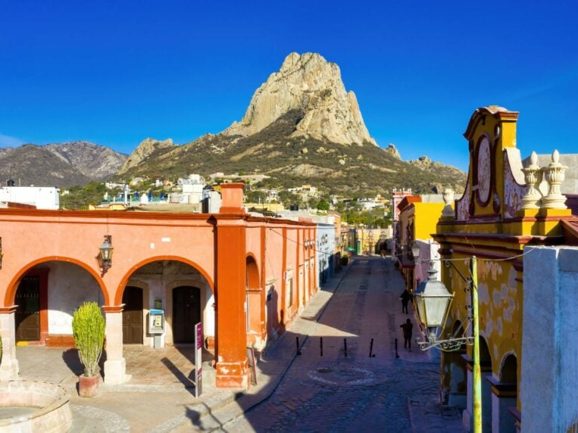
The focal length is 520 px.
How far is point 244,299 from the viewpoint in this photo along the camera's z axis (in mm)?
13789

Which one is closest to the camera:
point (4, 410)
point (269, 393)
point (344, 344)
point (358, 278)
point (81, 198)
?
point (4, 410)

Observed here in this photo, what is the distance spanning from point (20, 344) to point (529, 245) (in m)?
16.8

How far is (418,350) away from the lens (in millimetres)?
18668

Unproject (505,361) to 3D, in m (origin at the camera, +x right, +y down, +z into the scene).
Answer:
(3.31, 2.22, 7.94)

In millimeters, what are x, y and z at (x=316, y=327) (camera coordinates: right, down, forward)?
(1208, 4902, 23106)

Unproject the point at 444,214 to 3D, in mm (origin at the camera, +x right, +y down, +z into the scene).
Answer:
(3494, -41, 11719)

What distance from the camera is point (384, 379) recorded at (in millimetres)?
15139

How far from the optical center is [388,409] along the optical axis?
12.6 m

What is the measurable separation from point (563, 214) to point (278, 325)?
1534 cm

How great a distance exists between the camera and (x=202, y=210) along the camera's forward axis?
18778 mm

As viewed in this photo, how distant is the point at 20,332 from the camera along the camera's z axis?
17.8 metres

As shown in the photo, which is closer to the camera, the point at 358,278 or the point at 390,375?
the point at 390,375

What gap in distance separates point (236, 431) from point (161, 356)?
20.0ft

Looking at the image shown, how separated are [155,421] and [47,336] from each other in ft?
27.1

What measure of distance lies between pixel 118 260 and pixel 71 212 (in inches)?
69.1

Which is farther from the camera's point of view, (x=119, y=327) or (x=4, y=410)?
(x=119, y=327)

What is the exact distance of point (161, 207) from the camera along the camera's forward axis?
18899mm

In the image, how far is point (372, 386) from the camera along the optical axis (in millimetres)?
14507

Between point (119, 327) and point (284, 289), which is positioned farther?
point (284, 289)

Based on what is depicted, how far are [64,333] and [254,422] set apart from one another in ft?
29.4

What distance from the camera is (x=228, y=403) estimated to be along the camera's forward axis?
41.8 feet

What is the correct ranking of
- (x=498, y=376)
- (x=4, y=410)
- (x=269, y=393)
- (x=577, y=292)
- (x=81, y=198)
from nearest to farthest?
(x=577, y=292), (x=498, y=376), (x=4, y=410), (x=269, y=393), (x=81, y=198)
